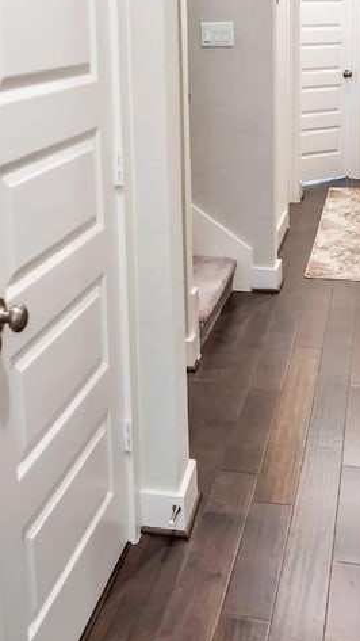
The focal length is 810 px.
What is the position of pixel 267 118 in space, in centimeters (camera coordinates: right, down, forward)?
(44, -100, 392)

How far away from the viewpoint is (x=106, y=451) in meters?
2.06

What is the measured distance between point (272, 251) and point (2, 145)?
300cm

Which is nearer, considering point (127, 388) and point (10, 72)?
point (10, 72)

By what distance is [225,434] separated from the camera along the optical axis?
2923 millimetres

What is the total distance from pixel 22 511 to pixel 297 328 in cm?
242

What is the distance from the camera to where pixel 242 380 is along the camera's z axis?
3.32 m

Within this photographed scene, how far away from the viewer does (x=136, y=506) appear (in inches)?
90.6

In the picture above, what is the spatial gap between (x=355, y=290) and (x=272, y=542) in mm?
2173

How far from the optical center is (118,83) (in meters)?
1.88

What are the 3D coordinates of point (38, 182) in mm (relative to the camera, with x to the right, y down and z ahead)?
(-266, -260, 1486)

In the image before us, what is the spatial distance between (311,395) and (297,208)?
10.0 ft

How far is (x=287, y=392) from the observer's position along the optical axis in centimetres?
322

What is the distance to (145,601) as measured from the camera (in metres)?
2.14

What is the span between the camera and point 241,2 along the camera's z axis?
3750 mm

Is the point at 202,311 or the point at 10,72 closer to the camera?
the point at 10,72

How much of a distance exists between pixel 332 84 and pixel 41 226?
5.73 metres

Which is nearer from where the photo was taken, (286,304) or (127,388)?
(127,388)

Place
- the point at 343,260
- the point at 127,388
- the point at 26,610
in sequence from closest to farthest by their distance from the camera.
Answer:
1. the point at 26,610
2. the point at 127,388
3. the point at 343,260

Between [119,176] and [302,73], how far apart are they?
488 centimetres

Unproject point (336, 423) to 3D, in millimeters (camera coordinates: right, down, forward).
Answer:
(547, 343, 2975)

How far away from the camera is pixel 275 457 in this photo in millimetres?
2780

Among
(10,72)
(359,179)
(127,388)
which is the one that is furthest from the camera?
(359,179)
